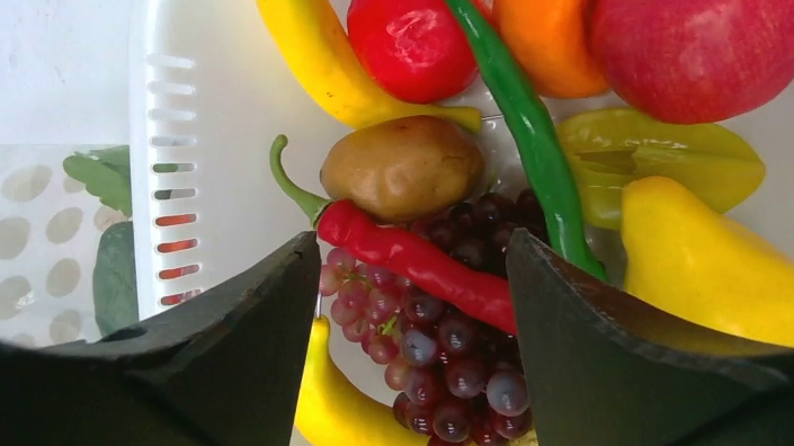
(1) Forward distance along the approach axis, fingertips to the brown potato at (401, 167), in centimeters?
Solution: The brown potato at (401, 167) is 7.9 cm ahead.
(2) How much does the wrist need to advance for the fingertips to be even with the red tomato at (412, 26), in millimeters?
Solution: Around 131 mm to go.
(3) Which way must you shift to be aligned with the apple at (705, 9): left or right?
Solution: I'm going with right.
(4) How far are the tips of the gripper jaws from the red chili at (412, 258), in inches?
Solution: I'd put it at 3.4 in.
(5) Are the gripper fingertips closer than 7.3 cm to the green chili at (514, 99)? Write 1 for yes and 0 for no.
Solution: 0
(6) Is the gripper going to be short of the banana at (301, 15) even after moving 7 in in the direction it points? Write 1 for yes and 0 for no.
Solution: 0
